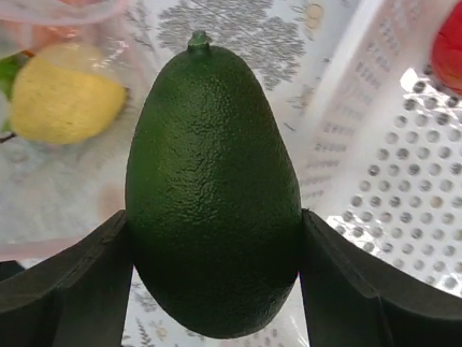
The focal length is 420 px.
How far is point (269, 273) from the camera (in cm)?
12.1
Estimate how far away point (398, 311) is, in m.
0.063
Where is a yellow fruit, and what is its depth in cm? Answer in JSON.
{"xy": [67, 99], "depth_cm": 30.4}
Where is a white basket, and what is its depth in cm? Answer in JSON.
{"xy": [447, 187], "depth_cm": 26.4}
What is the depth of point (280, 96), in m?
0.304
